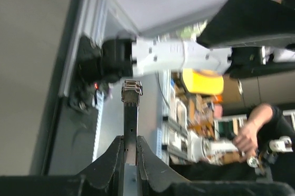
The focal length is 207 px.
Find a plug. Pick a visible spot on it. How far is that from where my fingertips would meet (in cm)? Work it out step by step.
Where the fingertips would meet: pixel (130, 140), depth ≈ 14.9 cm
Plug: pixel (130, 111), depth ≈ 12.1 cm
Ahead = object depth − fingertip depth = 12.1 − 14.9 = -2.8 cm
Right of the fingertips ≈ 0.0 cm
Down from the fingertips ≈ -2.1 cm
Straight-line distance = √(ahead² + right² + down²) = √((-2.8)² + 0.0² + (-2.1)²) = 3.5 cm
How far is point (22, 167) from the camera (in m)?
0.360
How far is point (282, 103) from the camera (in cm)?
346.6
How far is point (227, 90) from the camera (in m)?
3.718
